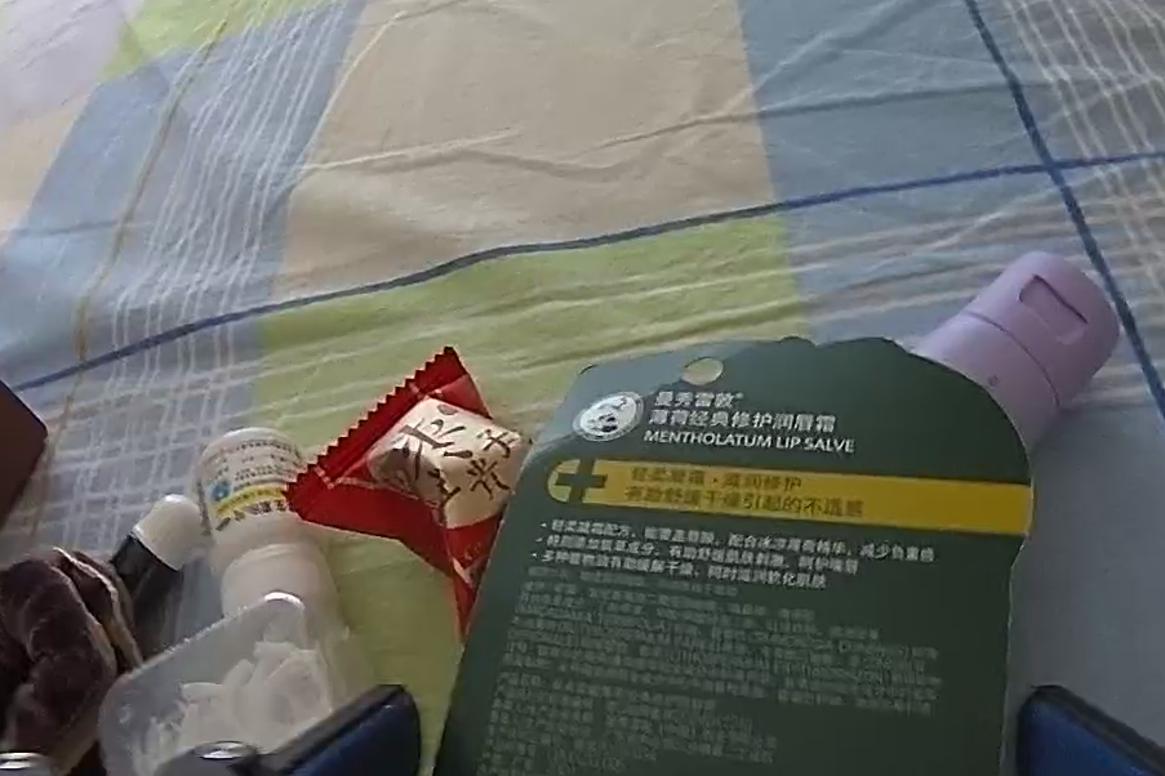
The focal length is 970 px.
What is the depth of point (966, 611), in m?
0.15
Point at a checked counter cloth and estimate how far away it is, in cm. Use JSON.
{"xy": [582, 87], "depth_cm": 28.7}
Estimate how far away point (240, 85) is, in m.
0.33
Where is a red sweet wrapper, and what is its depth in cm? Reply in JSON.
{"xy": [419, 473], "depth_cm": 18.6}
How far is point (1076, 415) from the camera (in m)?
0.20
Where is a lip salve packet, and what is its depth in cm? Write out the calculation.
Location: (751, 642)
Edges: (479, 596), (1008, 663)
Span in pixels = √((1008 − 479)² + (663 − 596)²) = 533 px
Actual span ≈ 8.6 cm
Distance from the camera = focal length × actual span / span in pixels = 970 × 8.6 / 533 = 15.7 cm
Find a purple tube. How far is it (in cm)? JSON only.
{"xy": [1034, 333], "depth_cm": 18.4}
